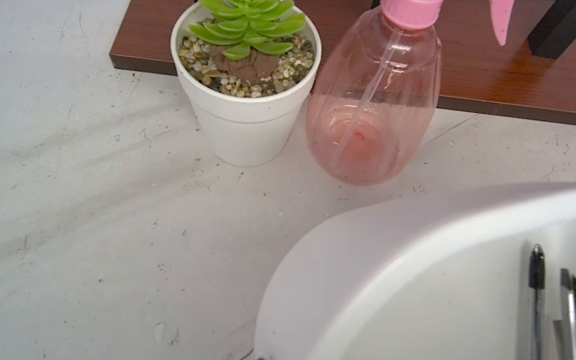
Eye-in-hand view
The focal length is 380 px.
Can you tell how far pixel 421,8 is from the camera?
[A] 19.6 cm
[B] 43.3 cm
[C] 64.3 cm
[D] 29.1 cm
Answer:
A
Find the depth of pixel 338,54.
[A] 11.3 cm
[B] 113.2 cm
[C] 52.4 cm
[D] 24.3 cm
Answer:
D
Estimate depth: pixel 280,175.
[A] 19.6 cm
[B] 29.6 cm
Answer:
B
